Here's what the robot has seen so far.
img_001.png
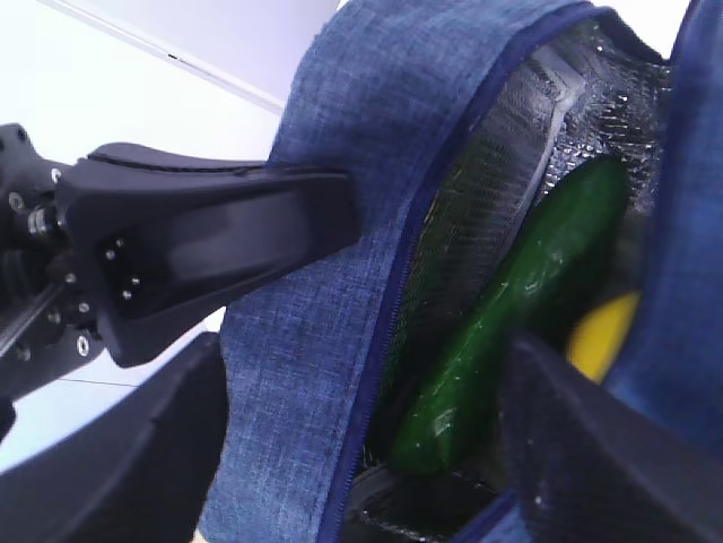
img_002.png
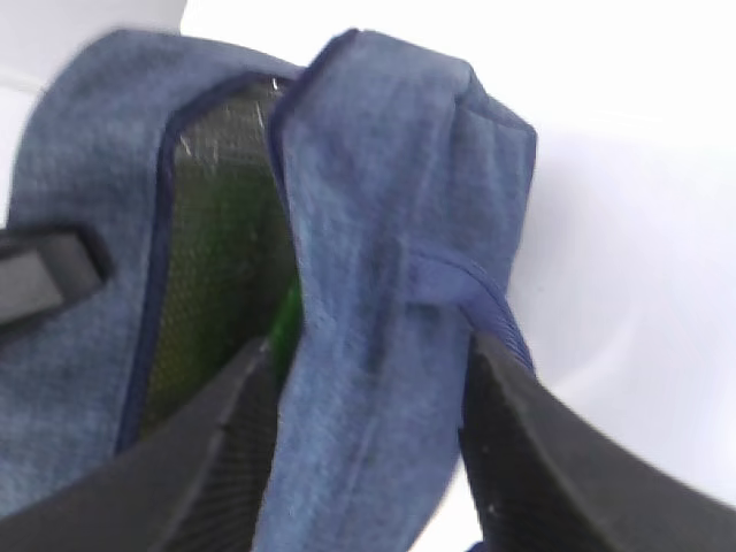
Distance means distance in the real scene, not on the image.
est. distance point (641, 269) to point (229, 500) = 9.1 in
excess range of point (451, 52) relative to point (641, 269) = 3.4 in
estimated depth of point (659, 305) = 10.1 in
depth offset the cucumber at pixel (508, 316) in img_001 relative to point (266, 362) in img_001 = 1.5 in
